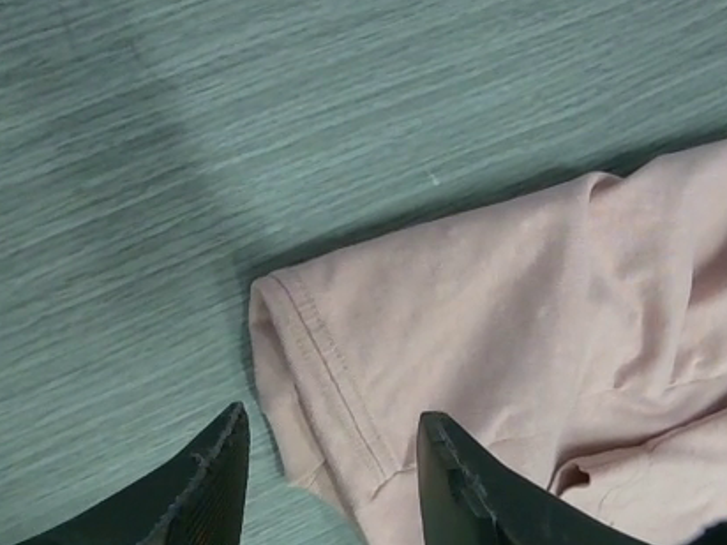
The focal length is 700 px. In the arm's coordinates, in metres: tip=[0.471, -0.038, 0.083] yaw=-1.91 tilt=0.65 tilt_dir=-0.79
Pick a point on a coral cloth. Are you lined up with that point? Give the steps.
Coral cloth: at (674, 339)
Where the gripper would land, going straight down: (287, 354)
Offset right in the picture ≈ 0.135 m
Offset up in the picture ≈ -0.011 m (measured in the arm's xy plane; from this camera angle, the point appears above the landing spot)
Picture right, in the arm's axes = (cos(yaw), sin(yaw)) = (cos(-1.91), sin(-1.91)) = (-0.333, -0.943)
Picture up, in the arm's axes = (-sin(yaw), cos(yaw)) = (0.943, -0.333)
Move = offset right × picture right + offset up × picture up = 0.135 × (-0.333, -0.943) + (-0.011) × (0.943, -0.333) = (-0.055, -0.124) m
New position = tip + move = (0.471, -0.038) + (-0.055, -0.124) = (0.416, -0.162) m
Length of the move = √((-0.055)² + (-0.124)²) = 0.136 m
Lined up (within 0.02 m)? 0.136 ≥ 0.02, so no
